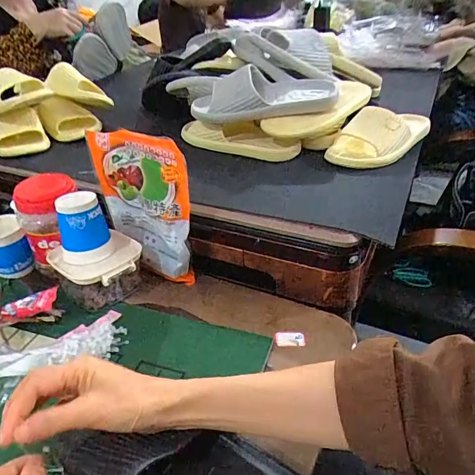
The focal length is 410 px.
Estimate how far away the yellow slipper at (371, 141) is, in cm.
70.4
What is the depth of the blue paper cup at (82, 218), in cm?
55.2
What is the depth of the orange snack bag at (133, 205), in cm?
57.8
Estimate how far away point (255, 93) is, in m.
0.661
